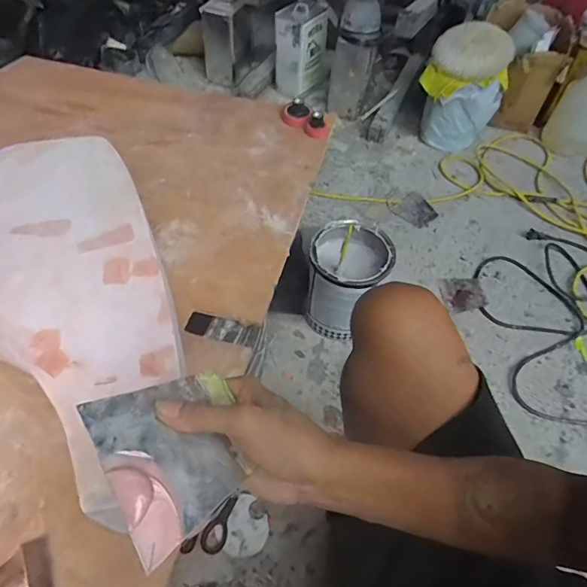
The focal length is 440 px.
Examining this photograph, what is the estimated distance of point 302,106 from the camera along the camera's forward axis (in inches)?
34.97

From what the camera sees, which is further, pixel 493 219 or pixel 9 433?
pixel 493 219

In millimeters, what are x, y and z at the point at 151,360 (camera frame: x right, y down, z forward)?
(-149, 71, 460)

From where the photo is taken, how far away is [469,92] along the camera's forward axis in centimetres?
110.2

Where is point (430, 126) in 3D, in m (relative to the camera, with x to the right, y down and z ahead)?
(0.387, -0.472, 1.232)

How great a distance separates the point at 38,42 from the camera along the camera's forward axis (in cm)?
132.8

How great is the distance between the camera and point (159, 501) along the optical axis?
0.925 ft

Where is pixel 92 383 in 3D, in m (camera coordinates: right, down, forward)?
(-0.207, 0.093, 0.450)

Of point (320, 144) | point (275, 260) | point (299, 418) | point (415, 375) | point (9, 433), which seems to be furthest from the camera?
point (320, 144)

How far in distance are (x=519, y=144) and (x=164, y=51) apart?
114.1 centimetres

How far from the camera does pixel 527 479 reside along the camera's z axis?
0.367 meters

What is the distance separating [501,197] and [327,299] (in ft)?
2.133

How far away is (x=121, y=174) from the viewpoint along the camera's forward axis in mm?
622

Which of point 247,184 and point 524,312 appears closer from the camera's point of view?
point 247,184

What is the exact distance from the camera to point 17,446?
1.750 feet

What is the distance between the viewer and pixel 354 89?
1.263m

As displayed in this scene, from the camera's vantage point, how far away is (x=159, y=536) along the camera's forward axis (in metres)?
0.273

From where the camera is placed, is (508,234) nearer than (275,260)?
No

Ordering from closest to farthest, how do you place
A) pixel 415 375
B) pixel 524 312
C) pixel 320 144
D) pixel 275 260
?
pixel 415 375, pixel 275 260, pixel 320 144, pixel 524 312

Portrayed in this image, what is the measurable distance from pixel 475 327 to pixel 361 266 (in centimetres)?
30.9

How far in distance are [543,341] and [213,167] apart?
794 mm

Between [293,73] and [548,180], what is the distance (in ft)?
2.628

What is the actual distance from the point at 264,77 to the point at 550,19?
0.817 meters
